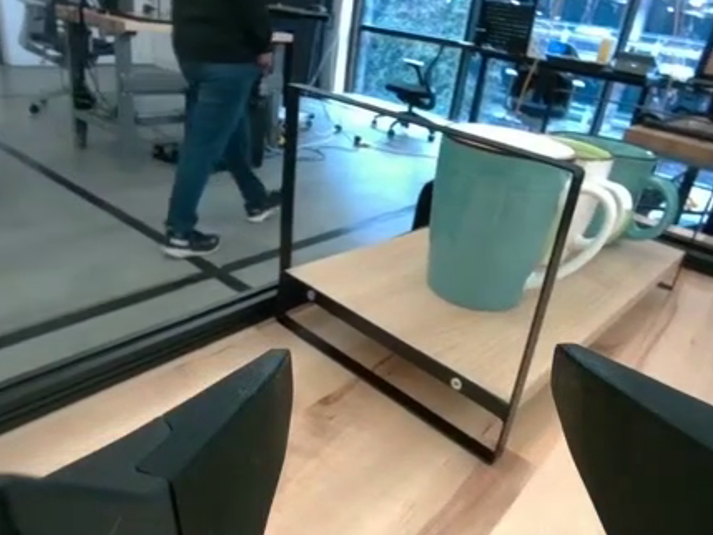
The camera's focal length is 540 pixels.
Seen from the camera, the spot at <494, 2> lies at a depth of 12.0 ft.
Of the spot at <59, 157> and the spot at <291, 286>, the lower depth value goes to the spot at <291, 286>.
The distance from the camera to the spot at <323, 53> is 16.0 ft.
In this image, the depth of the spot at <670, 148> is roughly 5.9 ft.
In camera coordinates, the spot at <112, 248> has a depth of 7.3 ft.
